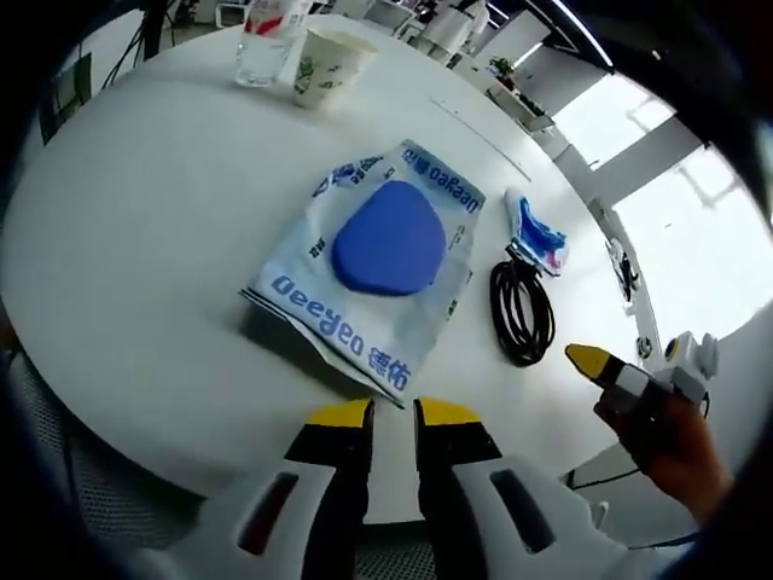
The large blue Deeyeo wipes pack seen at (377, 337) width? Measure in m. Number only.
0.121

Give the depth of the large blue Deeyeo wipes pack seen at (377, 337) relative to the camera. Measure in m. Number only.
0.143

